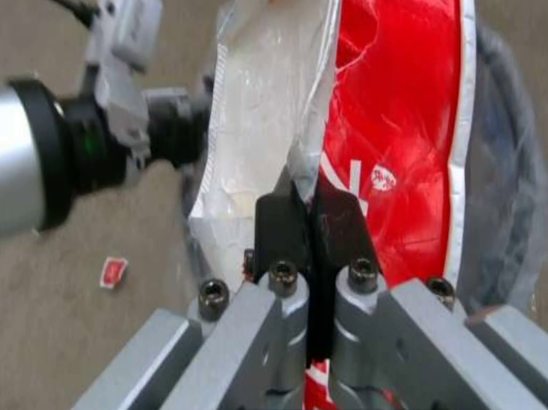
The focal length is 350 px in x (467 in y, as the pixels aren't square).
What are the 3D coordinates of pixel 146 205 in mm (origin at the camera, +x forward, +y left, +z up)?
(731, 271, 0)

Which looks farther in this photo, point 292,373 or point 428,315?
point 292,373

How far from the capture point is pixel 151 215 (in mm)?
717

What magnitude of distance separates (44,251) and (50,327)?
0.142 meters

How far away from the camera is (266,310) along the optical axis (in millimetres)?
79

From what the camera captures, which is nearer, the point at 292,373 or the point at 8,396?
the point at 292,373

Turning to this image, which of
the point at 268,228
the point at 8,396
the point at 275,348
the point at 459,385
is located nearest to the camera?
the point at 459,385

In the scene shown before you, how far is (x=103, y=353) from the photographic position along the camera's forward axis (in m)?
0.625

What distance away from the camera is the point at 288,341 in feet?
0.301

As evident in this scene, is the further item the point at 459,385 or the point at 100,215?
the point at 100,215

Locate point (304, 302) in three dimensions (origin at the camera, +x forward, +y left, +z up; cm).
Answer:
(9.1, -0.8, -1.9)

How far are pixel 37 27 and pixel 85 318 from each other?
76.1cm

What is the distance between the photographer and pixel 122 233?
0.711m

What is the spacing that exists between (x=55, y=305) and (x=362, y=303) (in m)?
0.751

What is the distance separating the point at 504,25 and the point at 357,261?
904mm

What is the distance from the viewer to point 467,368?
0.065 m

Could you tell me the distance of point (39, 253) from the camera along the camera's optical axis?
732 millimetres

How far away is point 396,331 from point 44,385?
727 mm

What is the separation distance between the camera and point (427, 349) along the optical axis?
0.071m

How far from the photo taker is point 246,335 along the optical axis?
0.240ft

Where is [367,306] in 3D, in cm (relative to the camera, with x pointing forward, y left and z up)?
(8.9, -2.4, -1.9)

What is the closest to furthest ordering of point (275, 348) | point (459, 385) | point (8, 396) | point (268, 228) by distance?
point (459, 385) → point (275, 348) → point (268, 228) → point (8, 396)

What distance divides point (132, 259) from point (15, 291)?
26.1cm
